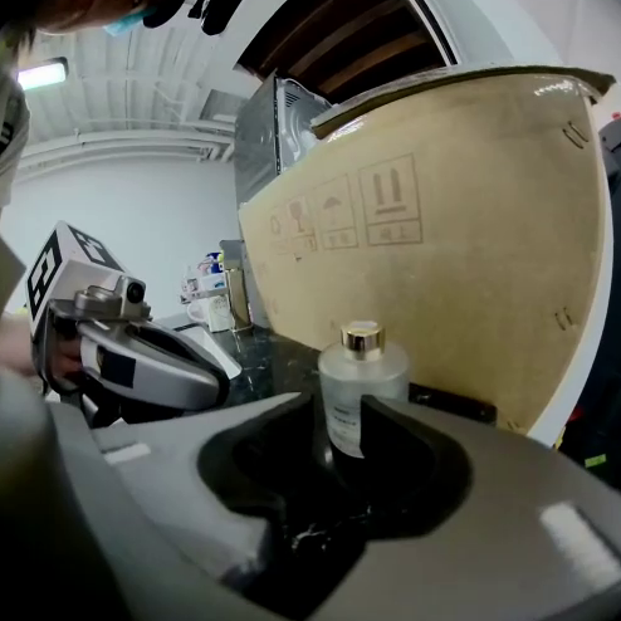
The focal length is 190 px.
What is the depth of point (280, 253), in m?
0.28
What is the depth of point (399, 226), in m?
0.15
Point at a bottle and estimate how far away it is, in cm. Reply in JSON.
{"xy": [357, 366], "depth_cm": 11.7}
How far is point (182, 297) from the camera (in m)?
0.33
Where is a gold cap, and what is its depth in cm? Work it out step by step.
Location: (363, 337)
Edge pixels: (342, 337), (384, 337)
Apparent size = 384 − 342 = 42 px
Physical size ≈ 2.8 cm
Depth = focal length × physical size / apparent size = 190 × 2.8 / 42 = 12.7 cm
